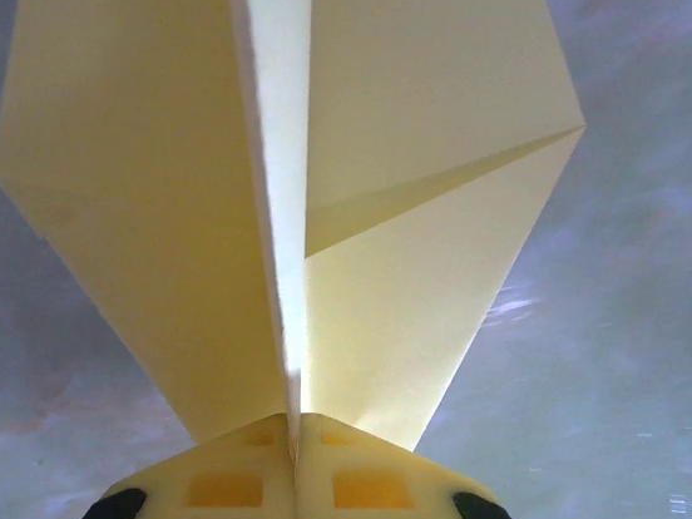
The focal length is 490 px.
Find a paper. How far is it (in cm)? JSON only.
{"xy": [253, 220], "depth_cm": 9.3}
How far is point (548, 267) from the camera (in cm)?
11.5
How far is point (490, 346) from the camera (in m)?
0.119
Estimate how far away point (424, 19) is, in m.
0.089
